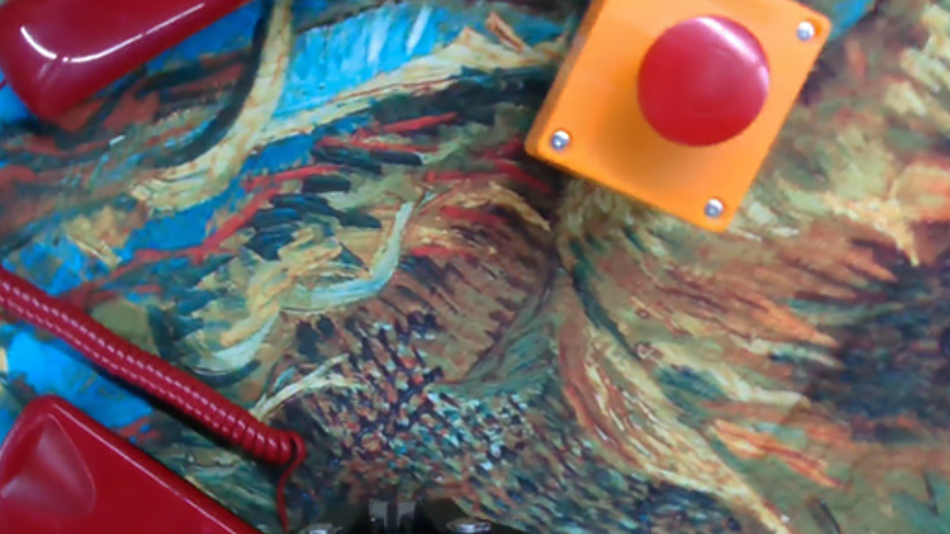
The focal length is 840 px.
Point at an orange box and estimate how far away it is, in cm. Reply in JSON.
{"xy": [590, 138], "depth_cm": 28.4}
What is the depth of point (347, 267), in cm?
35.7
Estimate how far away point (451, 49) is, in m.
0.340
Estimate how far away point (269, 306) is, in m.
0.361
